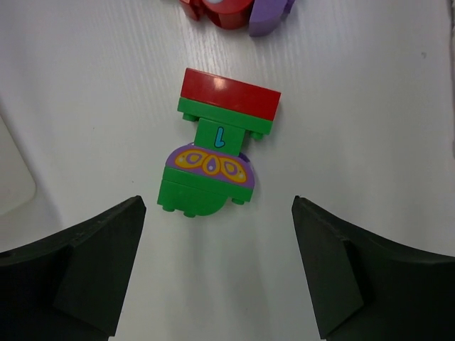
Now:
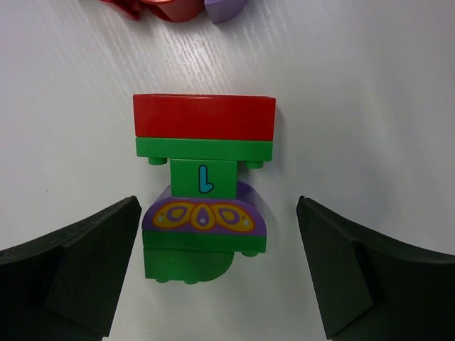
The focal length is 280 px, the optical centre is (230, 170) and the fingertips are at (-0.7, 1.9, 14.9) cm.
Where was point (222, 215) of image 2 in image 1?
[226, 166]
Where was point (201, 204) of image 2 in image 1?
[213, 155]
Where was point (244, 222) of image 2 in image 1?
[240, 175]
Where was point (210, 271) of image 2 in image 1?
[206, 208]
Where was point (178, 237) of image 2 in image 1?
[189, 176]
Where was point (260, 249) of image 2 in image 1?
[246, 198]
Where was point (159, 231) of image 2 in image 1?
[177, 168]
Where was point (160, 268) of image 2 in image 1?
[169, 198]
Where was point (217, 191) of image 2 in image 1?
[226, 148]
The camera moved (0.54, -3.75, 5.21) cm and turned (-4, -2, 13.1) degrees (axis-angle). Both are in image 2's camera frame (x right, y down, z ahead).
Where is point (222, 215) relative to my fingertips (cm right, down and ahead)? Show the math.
Same point in image 1: (226, 166)
Lens distortion: small
Corrected for the turn = (226, 166) rotated by (4, 2, -13.1) degrees = (233, 146)
Disparity in y = 146 − 215 = -69 px
Pixels from centre = 146 − 170 = -24 px
Depth = (focal length × move down − pixels from centre × move ahead) / disparity = (280 × (-3.75) − (-24) × 5.21) / (-69) = (-1050 − (-125.04)) / (-69) = -924.96 / (-69) = 13.4 cm
Right of the camera = (x − centre x) × depth / focal length = (222 − 230) × 13.4 / 280 = -0.4 cm
Down from the camera = (y − centre y) × depth / focal length = (215 − 170) × 13.4 / 280 = 2.2 cm
Offset = (right, down, depth) − fingertips = (-0.4, 2.2, 13.4) − (-0.7, 1.9, 14.9) = (0.3, 0.3, -1.5) cm
If I closed now, would that point be between the fingertips? yes
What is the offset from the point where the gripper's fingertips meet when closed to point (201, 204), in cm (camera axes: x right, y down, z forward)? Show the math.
Same point in image 1: (213, 155)
Lens distortion: small
Corrected for the turn = (213, 155) rotated by (4, 2, -13.1) degrees = (217, 139)
Disparity in y = 139 − 204 = -65 px
Pixels from centre = 139 − 170 = -31 px
Depth = (focal length × move down − pixels from centre × move ahead) / disparity = (280 × (-3.75) − (-31) × 5.21) / (-65) = (-1050 − (-161.51)) / (-65) = -888.49 / (-65) = 13.7 cm
Right of the camera = (x − centre x) × depth / focal length = (201 − 230) × 13.7 / 280 = -1.4 cm
Down from the camera = (y − centre y) × depth / focal length = (204 − 170) × 13.7 / 280 = 1.7 cm
Offset = (right, down, depth) − fingertips = (-1.4, 1.7, 13.7) − (-0.7, 1.9, 14.9) = (-0.7, -0.2, -1.2) cm
If I closed now, would that point be between the fingertips? maybe
